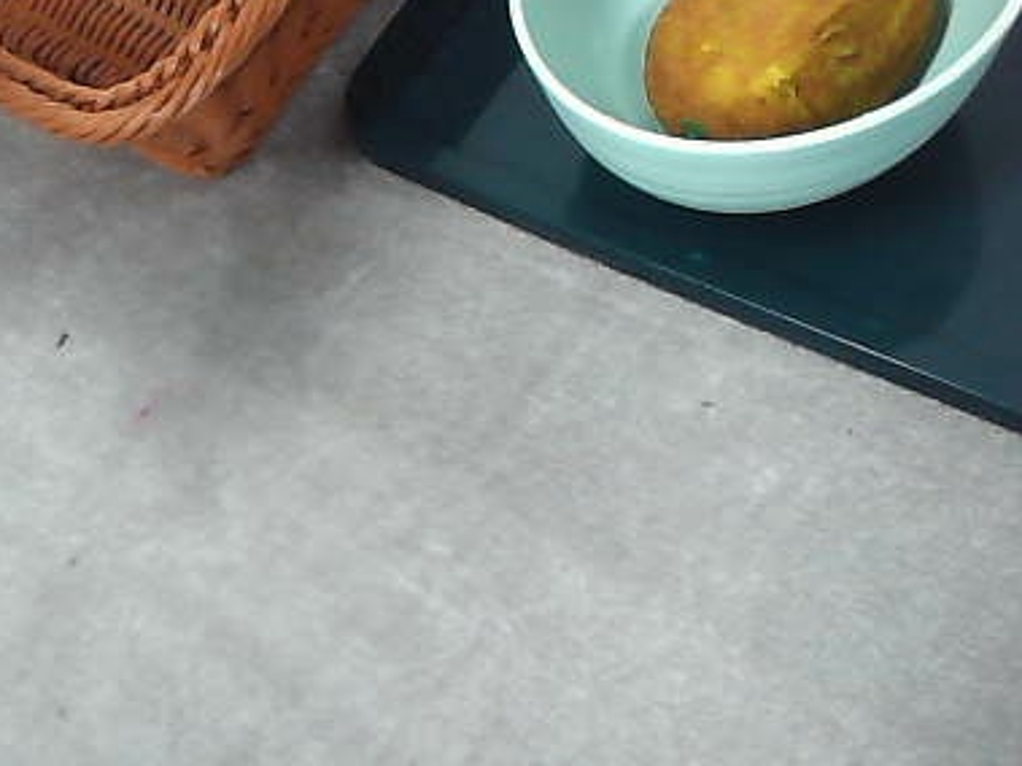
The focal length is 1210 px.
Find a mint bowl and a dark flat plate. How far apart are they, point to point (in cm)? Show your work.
Mint bowl: pixel (764, 160), depth ≈ 27.0 cm
Dark flat plate: pixel (982, 287), depth ≈ 29.8 cm
Difference across the image ≈ 6.7 cm
Depth difference = 29.8 − 27.0 = 2.8 cm
Total distance = √(difference across the image² + depth difference²) = √(6.7² + 2.8²) = 7.3 cm
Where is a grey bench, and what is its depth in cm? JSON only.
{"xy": [284, 583], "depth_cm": 32.6}
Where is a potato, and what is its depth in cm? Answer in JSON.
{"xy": [794, 22], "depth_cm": 28.8}
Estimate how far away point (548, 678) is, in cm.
29.5
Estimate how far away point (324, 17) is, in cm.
37.3
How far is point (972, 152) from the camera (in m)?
0.31
